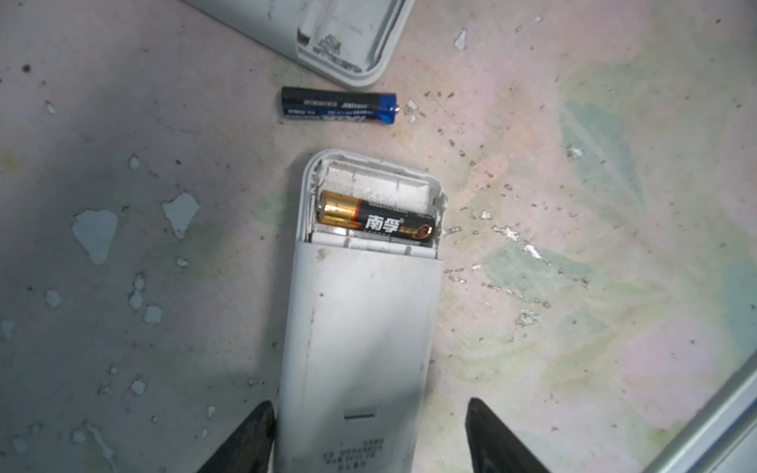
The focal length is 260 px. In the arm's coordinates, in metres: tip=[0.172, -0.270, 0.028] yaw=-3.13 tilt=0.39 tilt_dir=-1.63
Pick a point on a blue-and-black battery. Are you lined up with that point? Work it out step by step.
Blue-and-black battery: pixel (306, 104)
Where the gripper would land: (366, 412)
Error right in the picture: about -0.022 m
Error up in the picture: about 0.102 m
Picture right, in the arm's axes = (cos(yaw), sin(yaw)) = (cos(-3.13), sin(-3.13)) = (-1.000, -0.012)
Picture up, in the arm's axes = (-sin(yaw), cos(yaw)) = (0.012, -1.000)
Move = error right * picture right + error up * picture up = -0.022 * (-1.000, -0.012) + 0.102 * (0.012, -1.000) = (0.023, -0.102) m
New position = tip + move = (0.172, -0.270) + (0.023, -0.102) = (0.195, -0.372) m
Distance to move = sqrt(0.023^2 + (-0.102)^2) = 0.105 m
Lined up (within 0.02 m)? 0.105 >= 0.02, so no
